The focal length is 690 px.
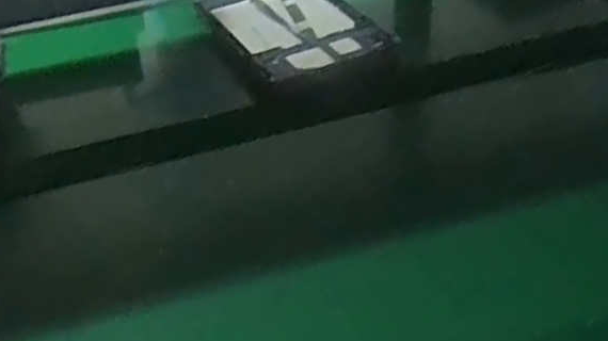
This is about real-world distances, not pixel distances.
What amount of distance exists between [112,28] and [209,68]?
5.52 inches

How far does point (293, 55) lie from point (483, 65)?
0.845 ft

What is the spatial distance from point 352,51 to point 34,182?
36.1 cm

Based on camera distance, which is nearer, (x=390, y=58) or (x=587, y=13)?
(x=390, y=58)

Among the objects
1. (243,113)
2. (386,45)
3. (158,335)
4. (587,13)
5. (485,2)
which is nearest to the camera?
(158,335)

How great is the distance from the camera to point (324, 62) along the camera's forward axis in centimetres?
73.8

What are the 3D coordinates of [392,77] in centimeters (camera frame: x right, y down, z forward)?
(9.7, -10.4, 78.4)

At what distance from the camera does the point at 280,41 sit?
768 millimetres

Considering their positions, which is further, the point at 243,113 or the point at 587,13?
the point at 587,13

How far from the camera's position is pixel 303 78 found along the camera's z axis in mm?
717

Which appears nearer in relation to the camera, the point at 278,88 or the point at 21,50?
the point at 278,88

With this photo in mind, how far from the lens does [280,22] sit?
80.3 cm

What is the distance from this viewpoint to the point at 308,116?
72.0 centimetres

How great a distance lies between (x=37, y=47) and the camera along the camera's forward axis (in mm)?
859

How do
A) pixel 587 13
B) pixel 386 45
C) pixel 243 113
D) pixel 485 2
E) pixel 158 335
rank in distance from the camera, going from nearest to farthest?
pixel 158 335 → pixel 243 113 → pixel 386 45 → pixel 587 13 → pixel 485 2

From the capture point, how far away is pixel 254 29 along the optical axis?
786 mm

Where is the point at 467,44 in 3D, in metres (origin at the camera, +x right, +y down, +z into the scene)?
(0.277, -0.214, 1.212)

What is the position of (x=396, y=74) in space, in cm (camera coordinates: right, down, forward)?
(10.2, -10.8, 78.7)

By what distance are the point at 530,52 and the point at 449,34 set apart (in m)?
0.445

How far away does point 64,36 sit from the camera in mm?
873

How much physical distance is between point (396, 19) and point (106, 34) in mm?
468

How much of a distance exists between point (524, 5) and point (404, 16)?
17.4 cm

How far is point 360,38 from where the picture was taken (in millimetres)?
770
